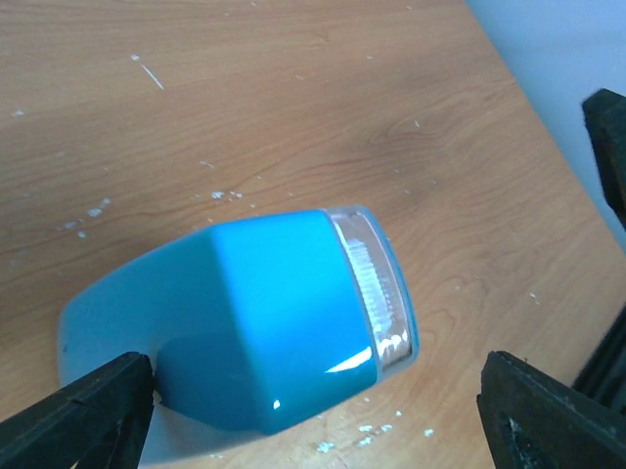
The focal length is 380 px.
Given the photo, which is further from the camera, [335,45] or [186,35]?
[335,45]

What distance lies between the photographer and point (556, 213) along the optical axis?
1.567ft

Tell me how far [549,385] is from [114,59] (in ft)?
1.071

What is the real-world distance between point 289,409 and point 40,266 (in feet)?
0.686

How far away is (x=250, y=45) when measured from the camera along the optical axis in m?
0.345

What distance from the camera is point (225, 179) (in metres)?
0.291

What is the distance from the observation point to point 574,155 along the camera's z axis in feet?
1.835

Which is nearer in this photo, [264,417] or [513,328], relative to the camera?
[264,417]

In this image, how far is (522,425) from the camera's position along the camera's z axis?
0.249 ft

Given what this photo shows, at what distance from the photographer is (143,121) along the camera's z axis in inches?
10.90

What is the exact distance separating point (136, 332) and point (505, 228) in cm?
41.5

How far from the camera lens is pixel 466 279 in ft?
1.214

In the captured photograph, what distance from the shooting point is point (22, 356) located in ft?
0.670

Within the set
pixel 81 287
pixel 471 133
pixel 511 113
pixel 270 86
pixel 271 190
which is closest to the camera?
pixel 81 287

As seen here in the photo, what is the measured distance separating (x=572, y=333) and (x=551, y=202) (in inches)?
6.46

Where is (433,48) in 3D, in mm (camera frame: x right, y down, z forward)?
(155, -235, 475)

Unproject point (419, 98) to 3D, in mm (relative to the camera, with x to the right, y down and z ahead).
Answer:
(123, -155, 430)
